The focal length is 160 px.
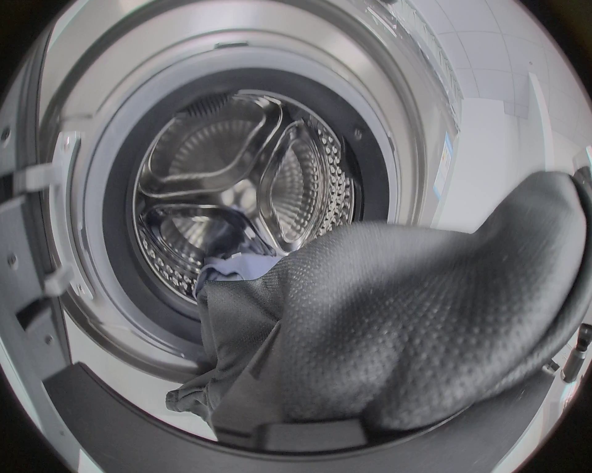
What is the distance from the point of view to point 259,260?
0.910 feet

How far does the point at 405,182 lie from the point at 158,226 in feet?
1.666

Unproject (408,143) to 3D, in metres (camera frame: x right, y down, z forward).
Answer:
(0.138, -0.113, 0.156)

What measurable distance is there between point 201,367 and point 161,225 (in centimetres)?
34.0

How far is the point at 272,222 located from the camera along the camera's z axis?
0.443 metres

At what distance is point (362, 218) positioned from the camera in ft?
0.769

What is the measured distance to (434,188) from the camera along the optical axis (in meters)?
0.210

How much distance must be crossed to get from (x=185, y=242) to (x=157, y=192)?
14.7cm

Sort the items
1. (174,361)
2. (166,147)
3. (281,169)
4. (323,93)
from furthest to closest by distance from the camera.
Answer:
(281,169) > (166,147) > (174,361) > (323,93)

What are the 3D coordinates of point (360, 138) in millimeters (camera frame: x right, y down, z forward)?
(66, -100, 143)

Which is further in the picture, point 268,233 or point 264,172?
point 268,233

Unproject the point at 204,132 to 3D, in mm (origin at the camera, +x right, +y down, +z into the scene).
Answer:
(-208, -235, 294)

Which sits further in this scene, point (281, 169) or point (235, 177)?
point (281, 169)

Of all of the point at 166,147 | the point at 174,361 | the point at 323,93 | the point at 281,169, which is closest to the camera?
the point at 323,93

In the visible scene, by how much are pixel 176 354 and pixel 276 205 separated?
39.2 centimetres

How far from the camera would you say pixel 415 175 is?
0.181 m

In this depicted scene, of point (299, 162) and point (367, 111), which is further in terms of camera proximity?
point (299, 162)

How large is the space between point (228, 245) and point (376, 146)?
425mm

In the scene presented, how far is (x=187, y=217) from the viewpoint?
34.5 centimetres

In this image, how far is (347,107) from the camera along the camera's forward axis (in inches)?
4.40

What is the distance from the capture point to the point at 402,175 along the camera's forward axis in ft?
0.574

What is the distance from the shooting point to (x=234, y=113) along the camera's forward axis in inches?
12.01

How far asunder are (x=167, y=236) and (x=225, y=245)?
0.158 metres
